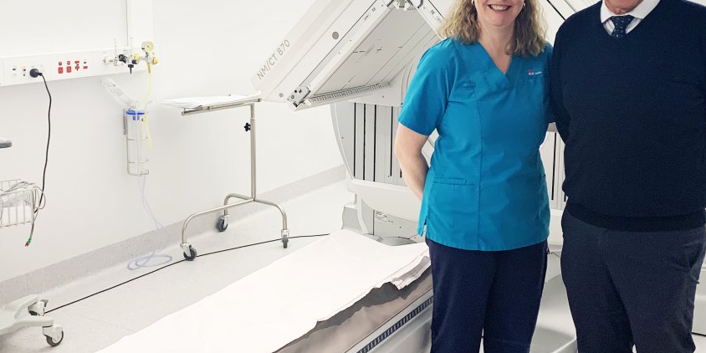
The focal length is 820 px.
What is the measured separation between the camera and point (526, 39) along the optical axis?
2066mm

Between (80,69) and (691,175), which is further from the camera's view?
(80,69)

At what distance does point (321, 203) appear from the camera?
5.42 meters

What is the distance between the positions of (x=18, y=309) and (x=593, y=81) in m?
2.55

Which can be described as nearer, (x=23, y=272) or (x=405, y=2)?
(x=405, y=2)

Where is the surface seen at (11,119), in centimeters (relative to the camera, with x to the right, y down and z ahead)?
(-146, -25, 363)

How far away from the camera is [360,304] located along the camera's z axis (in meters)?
2.14

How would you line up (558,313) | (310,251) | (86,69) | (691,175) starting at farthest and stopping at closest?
1. (86,69)
2. (558,313)
3. (310,251)
4. (691,175)

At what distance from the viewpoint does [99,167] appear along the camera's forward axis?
4074 millimetres

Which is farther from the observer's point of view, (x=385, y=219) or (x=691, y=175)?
(x=385, y=219)

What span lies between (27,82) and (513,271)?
2.41m

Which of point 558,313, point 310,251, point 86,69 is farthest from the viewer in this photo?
point 86,69

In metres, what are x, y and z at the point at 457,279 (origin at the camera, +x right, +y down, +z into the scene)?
(0.27, 0.27, 2.12)

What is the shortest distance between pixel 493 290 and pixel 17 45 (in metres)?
2.47

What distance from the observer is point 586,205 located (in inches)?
77.9

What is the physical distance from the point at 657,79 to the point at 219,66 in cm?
327

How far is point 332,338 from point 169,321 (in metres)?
0.40

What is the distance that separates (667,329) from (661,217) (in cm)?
28

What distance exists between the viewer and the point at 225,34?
4.74 meters

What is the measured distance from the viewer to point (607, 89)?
187 cm

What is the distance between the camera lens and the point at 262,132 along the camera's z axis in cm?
520

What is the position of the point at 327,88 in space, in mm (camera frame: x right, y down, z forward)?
(-90, -318, 2956)

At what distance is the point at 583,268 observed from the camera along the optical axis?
2.00 meters
